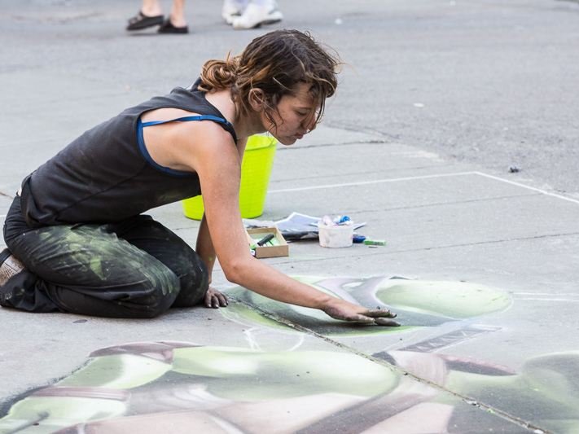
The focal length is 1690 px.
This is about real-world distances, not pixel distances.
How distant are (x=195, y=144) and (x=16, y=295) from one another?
3.59ft

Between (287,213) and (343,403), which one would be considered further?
(287,213)

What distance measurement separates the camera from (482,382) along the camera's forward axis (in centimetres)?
497

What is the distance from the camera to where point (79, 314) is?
6098mm

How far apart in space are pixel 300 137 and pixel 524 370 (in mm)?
1119

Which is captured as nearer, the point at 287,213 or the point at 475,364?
the point at 475,364

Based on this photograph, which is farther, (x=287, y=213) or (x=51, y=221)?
(x=287, y=213)

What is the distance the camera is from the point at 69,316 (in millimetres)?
6063

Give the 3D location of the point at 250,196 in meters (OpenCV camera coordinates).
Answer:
(-0.20, -0.10, 8.70)

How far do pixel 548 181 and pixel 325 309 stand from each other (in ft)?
15.8

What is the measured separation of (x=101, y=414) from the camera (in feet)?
14.8

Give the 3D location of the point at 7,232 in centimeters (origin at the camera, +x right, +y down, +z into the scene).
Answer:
(-103, 6, 620)

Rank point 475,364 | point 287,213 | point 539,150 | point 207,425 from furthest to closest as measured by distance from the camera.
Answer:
point 539,150 > point 287,213 > point 475,364 > point 207,425

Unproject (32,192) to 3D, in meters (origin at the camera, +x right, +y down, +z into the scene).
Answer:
(-0.93, -0.09, 6.13)

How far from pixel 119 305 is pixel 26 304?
1.31 feet

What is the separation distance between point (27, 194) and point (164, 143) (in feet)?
2.59

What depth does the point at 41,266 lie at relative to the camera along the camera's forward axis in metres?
6.00

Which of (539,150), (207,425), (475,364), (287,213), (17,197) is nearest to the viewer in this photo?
(207,425)

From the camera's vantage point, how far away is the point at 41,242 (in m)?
5.99

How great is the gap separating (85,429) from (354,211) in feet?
15.8

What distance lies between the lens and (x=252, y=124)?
18.8ft

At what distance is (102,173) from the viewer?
586cm

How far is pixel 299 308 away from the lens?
633 cm
